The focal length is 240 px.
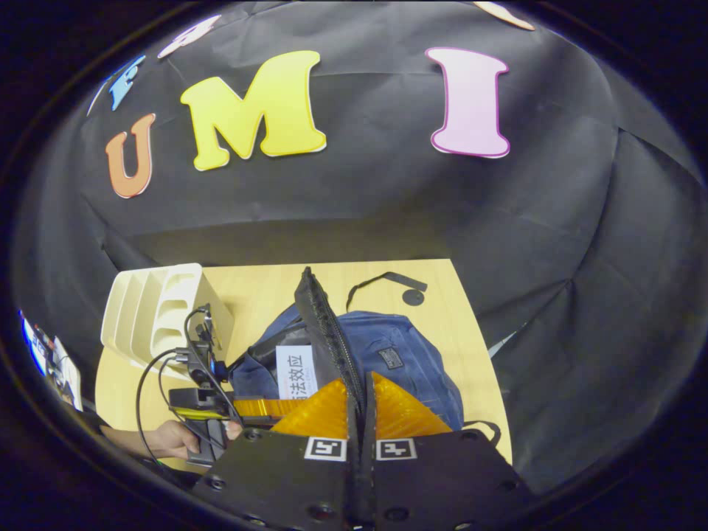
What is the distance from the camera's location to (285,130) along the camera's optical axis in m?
0.429

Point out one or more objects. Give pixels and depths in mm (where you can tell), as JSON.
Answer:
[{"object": "table", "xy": [261, 284], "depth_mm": 656}, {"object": "schoolbag", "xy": [400, 354], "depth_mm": 410}, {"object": "book", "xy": [295, 371]}, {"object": "white bookshelf", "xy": [150, 313]}]

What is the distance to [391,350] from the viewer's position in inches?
16.59

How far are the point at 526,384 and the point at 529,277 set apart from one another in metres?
0.525

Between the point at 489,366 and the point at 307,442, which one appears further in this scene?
the point at 489,366

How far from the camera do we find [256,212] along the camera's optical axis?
57.1 centimetres

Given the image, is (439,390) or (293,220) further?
(293,220)

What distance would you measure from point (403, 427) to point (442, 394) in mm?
332

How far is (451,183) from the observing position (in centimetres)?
47.5

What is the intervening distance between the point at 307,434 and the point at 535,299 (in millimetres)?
843

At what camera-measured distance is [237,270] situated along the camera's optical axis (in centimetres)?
71.4

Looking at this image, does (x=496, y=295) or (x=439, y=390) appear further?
(x=496, y=295)

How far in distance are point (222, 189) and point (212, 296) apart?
30.8 centimetres

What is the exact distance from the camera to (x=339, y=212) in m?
0.556

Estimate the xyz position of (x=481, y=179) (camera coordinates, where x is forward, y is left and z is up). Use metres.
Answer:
(0.452, -0.276, 0.221)

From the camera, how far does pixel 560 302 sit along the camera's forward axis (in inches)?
22.52

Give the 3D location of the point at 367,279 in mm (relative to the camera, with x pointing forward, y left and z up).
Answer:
(649, -37, -40)

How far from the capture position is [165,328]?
0.357 m
